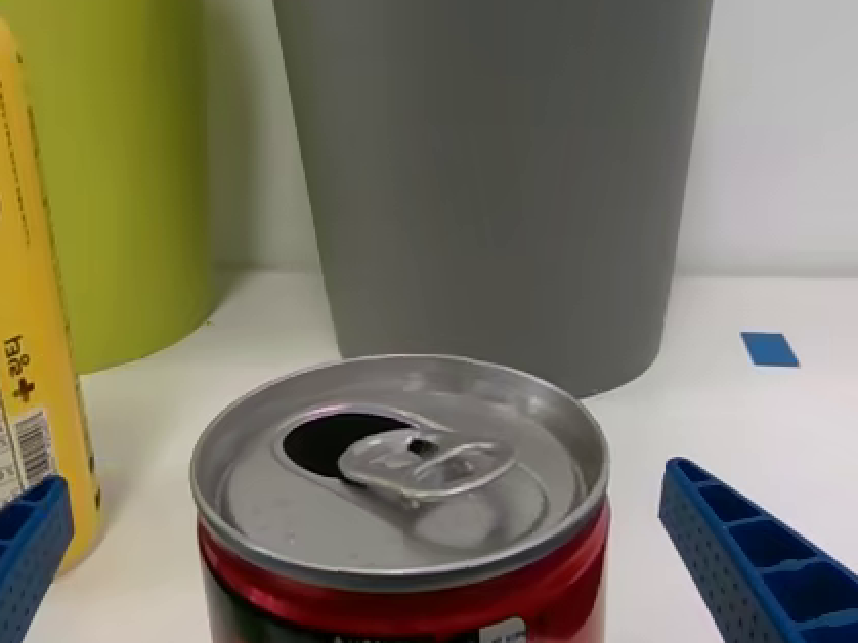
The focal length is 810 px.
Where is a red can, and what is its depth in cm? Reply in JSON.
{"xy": [400, 637], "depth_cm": 8.0}
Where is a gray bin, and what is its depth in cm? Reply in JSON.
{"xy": [492, 44], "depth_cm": 27.5}
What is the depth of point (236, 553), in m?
0.087
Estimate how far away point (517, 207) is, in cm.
29.8
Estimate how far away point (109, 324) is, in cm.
38.2
